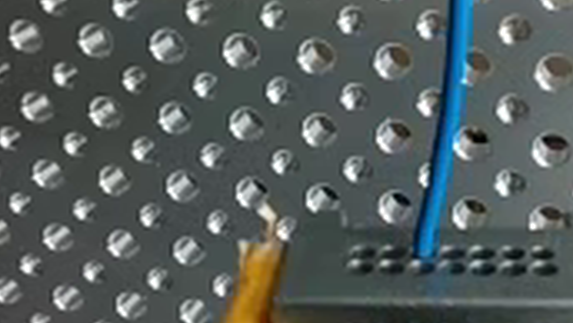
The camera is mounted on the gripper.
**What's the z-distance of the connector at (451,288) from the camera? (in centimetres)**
11.2cm

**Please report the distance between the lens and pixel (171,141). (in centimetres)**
27.7cm

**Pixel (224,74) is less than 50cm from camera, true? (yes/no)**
Yes

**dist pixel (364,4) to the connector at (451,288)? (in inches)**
5.5in

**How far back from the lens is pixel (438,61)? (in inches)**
9.5in

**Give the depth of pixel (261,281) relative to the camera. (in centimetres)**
12.8cm

